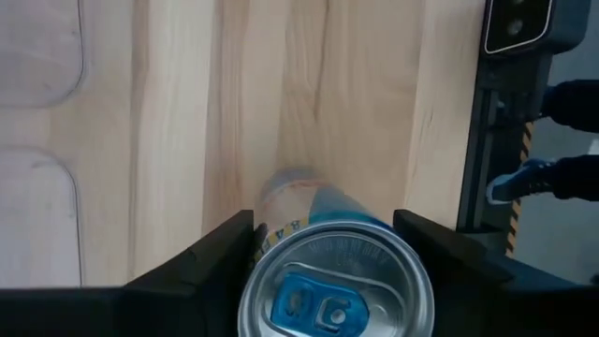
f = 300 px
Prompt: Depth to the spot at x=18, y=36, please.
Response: 178 mm.

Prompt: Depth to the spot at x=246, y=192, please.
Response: 208 mm.

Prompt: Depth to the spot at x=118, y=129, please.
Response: 192 mm.

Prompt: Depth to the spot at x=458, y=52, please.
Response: 215 mm.

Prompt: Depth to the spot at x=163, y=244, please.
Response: 205 mm.

